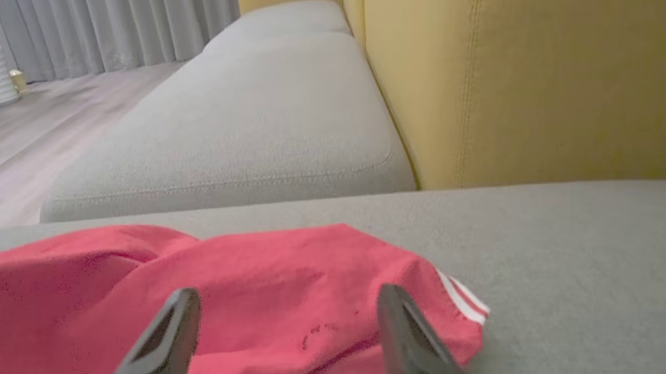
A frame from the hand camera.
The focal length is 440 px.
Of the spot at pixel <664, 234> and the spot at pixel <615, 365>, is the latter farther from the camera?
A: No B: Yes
A
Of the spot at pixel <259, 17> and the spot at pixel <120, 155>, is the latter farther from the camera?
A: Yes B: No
B
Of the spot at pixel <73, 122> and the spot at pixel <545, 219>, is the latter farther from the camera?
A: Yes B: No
B
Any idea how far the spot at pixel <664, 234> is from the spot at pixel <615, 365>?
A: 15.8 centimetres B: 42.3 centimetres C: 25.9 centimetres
A
